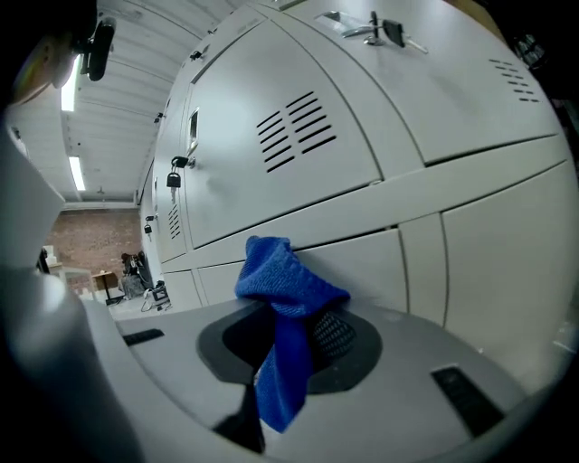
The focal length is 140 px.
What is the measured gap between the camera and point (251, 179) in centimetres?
13.2

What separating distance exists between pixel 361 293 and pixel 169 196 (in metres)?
0.40

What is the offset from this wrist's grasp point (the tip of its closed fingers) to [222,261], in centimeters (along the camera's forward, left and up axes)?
(5.7, 8.2, 0.9)

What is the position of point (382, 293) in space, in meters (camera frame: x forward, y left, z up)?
(0.085, -0.068, -0.049)

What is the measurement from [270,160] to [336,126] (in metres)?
0.07

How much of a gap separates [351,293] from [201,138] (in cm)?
29.2

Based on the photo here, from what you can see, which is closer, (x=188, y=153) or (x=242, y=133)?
(x=242, y=133)

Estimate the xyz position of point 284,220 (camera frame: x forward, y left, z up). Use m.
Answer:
(0.118, 0.005, 0.007)

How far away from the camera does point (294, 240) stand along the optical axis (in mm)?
115

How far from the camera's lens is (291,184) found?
0.369ft

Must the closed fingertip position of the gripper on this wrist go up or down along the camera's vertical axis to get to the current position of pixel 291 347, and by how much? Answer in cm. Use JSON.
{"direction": "down", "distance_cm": 3.6}

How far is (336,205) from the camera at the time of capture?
0.10 metres

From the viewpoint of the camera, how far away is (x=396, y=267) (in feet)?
0.26

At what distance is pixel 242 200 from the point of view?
0.14 metres

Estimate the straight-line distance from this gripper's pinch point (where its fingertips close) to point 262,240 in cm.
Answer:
4.5

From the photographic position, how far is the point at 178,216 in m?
0.23

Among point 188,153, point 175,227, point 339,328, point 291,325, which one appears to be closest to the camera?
point 339,328

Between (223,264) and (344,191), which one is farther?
(223,264)

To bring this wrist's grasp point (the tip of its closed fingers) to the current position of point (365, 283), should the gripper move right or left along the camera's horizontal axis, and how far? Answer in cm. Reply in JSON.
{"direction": "right", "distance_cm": 6.3}

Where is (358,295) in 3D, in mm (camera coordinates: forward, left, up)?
(93, -53, -52)

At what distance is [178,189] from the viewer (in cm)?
22.4

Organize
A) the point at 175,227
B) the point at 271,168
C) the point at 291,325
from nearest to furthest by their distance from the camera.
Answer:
the point at 291,325
the point at 271,168
the point at 175,227

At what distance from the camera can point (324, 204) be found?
101mm

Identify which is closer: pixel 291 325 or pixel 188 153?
pixel 291 325

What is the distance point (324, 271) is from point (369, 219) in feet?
0.17

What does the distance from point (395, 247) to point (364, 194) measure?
0.04 m

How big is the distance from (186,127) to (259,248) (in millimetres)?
326
